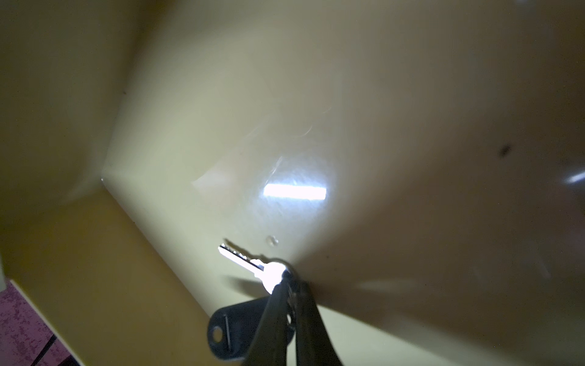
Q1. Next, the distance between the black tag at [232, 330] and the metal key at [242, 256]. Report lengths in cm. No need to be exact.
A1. 3

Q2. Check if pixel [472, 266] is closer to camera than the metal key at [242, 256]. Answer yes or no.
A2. Yes.

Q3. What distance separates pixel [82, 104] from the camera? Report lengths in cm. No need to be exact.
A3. 9

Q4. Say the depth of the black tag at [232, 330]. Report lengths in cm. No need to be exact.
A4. 10

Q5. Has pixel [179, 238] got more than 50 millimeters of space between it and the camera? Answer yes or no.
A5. Yes.

